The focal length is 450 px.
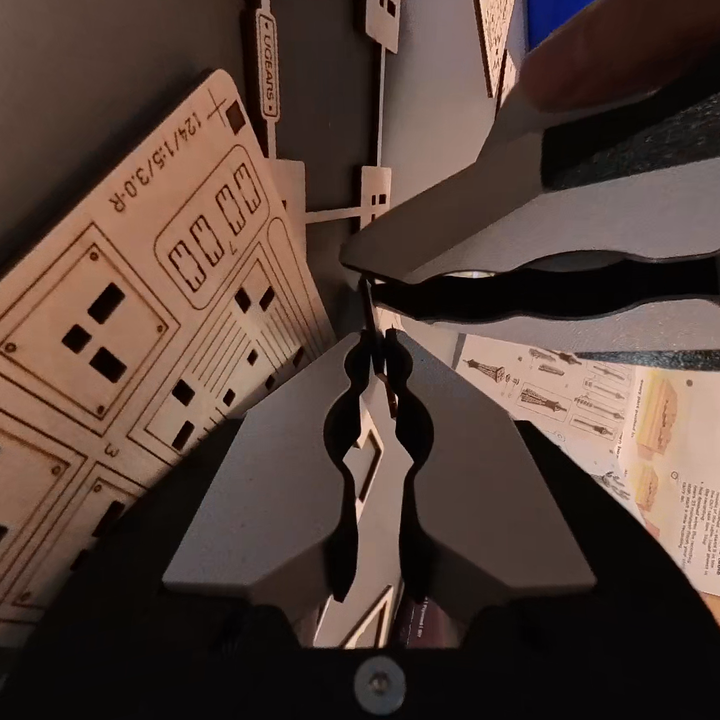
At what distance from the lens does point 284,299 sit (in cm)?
11.2

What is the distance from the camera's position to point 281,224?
0.348ft

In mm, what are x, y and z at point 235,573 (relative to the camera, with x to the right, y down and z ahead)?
(-18, 31, 65)

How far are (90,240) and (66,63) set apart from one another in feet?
0.08

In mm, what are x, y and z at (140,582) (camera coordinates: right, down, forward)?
(-31, 32, 64)

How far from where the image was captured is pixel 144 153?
7.2cm

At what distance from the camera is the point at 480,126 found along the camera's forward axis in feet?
0.93

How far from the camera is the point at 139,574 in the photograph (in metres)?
0.07

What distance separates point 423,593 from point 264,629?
0.03 metres

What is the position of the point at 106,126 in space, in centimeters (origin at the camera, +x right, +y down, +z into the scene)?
(-3.7, -3.4, 7.0)

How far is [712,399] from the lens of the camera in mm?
401

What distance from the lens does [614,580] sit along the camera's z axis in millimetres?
62

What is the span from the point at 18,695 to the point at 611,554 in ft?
0.26

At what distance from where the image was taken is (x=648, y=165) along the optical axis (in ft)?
0.25

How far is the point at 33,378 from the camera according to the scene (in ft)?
0.21

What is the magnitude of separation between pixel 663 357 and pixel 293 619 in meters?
0.12
